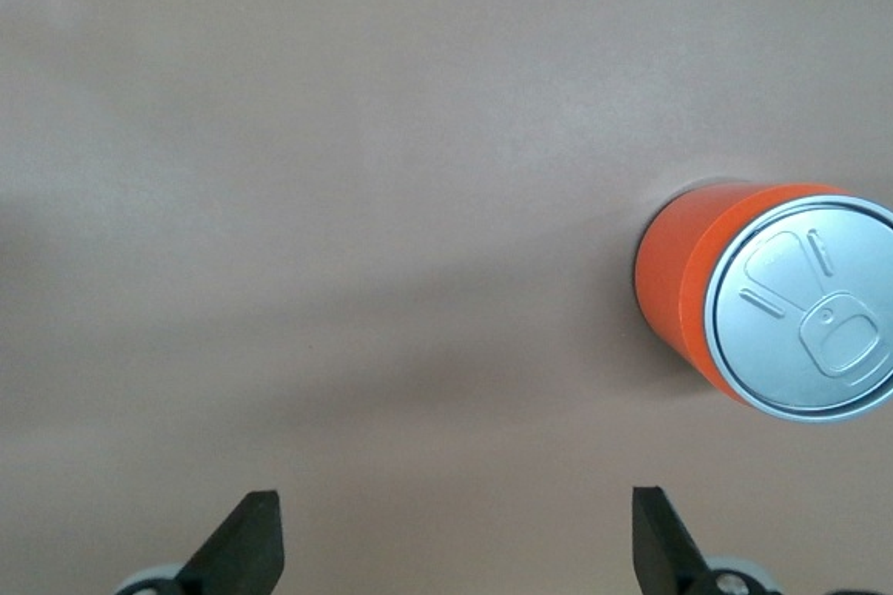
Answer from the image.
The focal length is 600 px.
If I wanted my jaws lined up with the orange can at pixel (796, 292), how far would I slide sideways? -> 22.5cm right.
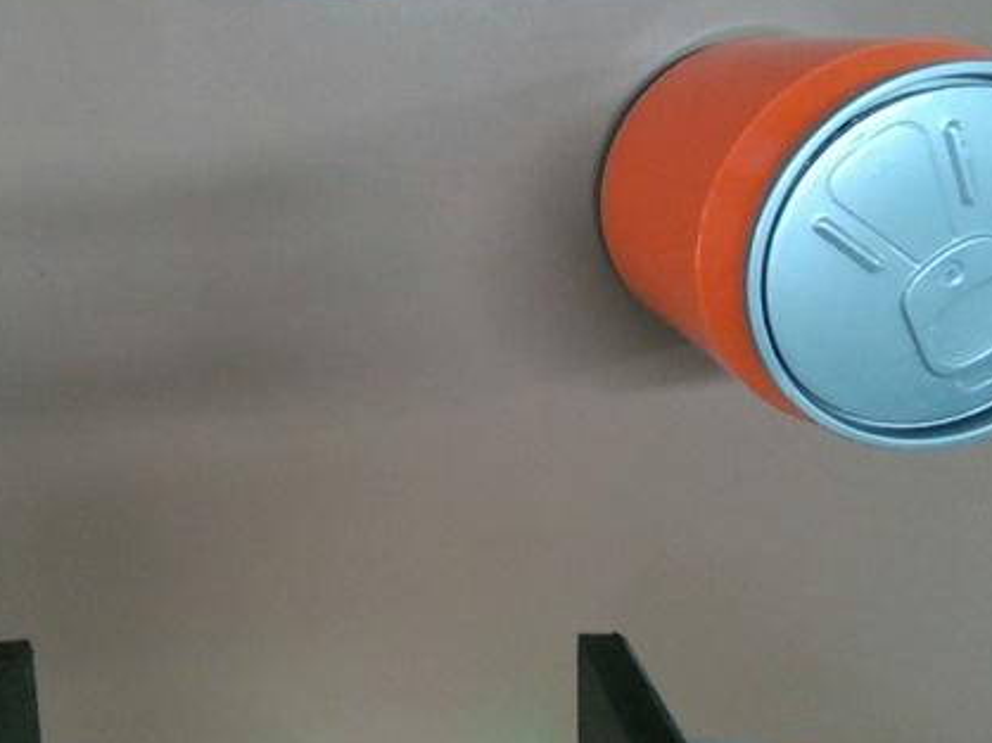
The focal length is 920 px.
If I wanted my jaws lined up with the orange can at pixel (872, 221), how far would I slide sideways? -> 21.8cm right.
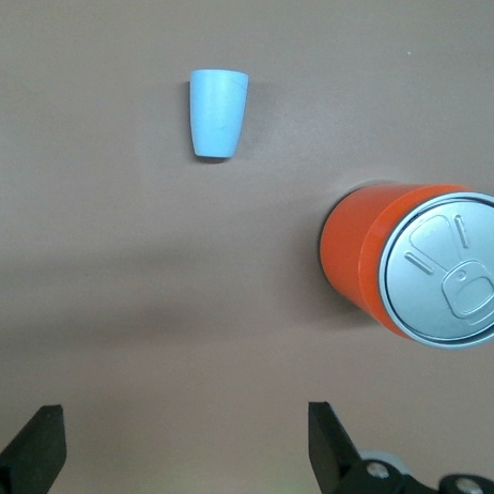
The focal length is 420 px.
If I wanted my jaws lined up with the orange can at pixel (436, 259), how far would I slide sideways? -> 24.2cm right.
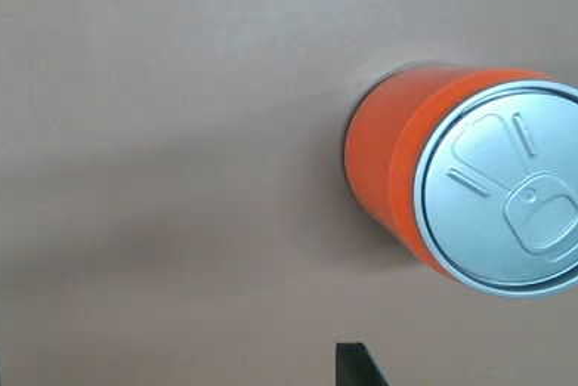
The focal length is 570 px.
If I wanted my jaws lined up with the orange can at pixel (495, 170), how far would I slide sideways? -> 22.8cm right.
